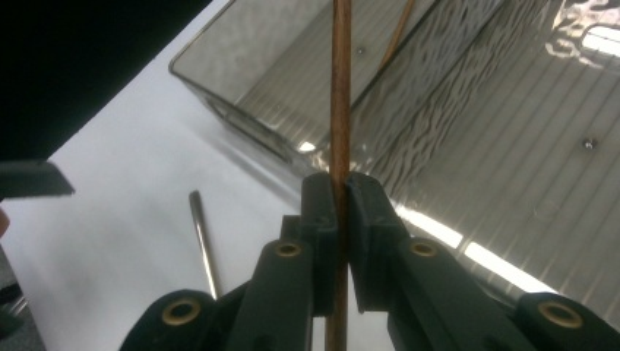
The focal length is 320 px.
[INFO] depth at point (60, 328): 0.26 m
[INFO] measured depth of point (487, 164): 0.21 m
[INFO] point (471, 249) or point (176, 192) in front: Point (471, 249)
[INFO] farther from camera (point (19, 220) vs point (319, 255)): Point (19, 220)
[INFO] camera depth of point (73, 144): 0.36 m
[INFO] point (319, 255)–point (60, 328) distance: 0.30 m
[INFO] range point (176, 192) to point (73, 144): 0.17 m
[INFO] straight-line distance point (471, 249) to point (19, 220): 0.42 m
